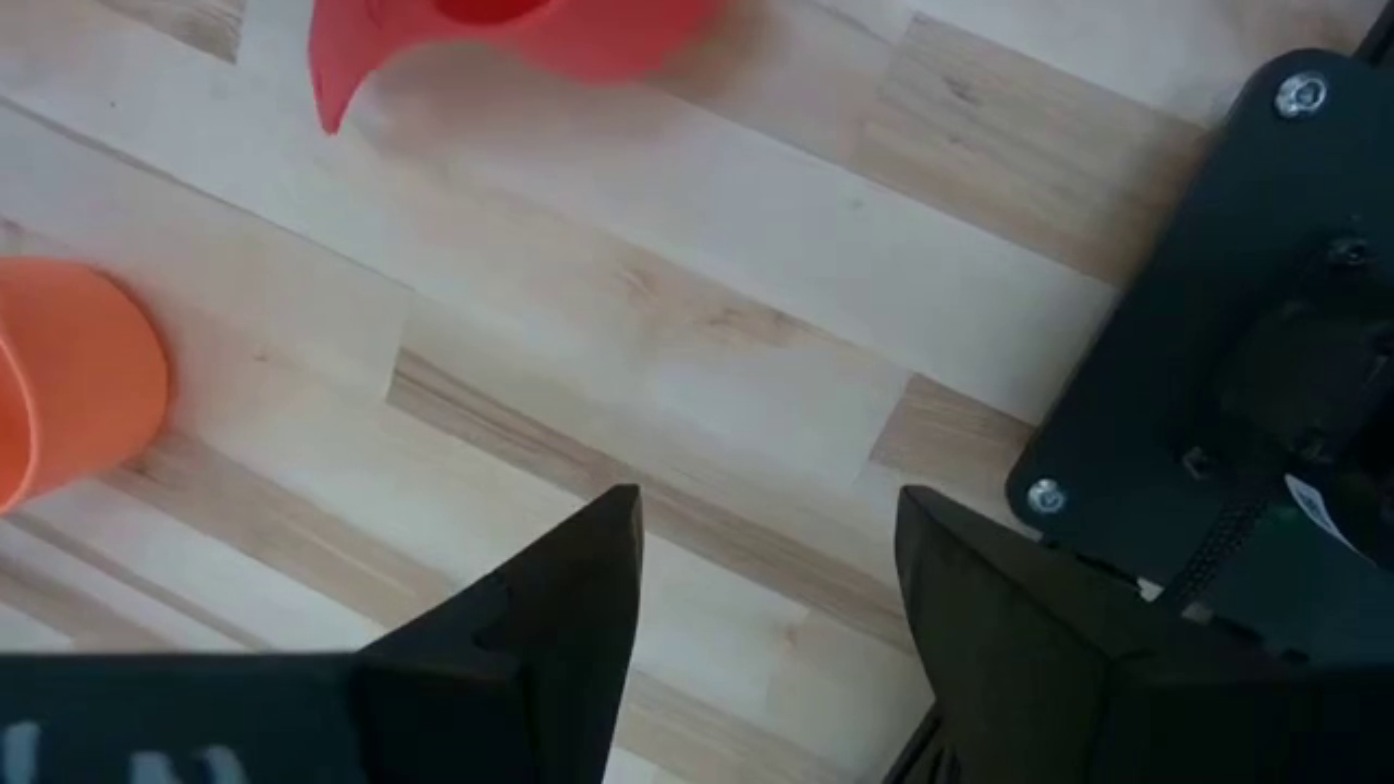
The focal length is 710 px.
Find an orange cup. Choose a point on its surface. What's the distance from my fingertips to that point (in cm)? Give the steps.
Where the fingertips would meet: at (775, 519), depth ≈ 10.9 cm
Orange cup: at (83, 369), depth ≈ 22.6 cm
Forward = object depth − fingertip depth = 22.6 − 10.9 = 11.7 cm
Right of the fingertips ≈ -21.2 cm
Down from the fingertips ≈ -2.8 cm
Total distance = √(forward² + right² + down²) = √(11.7² + (-21.2)² + (-2.8)²) = 24.4 cm
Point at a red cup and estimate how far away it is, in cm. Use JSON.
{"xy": [589, 53], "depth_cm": 18.9}
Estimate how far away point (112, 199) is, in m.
0.250
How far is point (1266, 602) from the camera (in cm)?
18.2
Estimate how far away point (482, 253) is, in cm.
22.8
